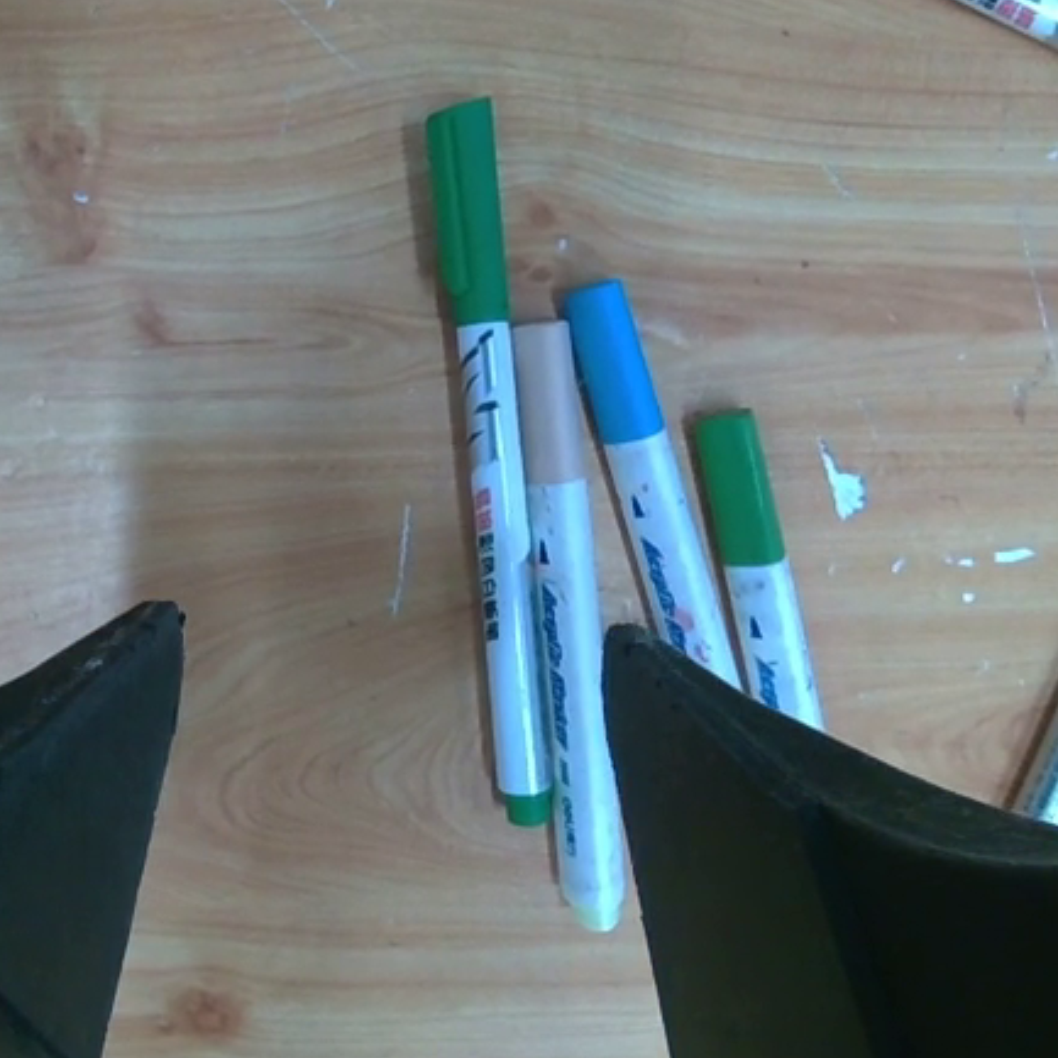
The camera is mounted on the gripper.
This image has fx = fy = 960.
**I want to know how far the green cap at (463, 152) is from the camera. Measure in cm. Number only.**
17.5

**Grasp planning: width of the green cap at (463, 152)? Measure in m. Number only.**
0.012

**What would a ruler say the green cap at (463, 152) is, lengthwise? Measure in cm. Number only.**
4.0

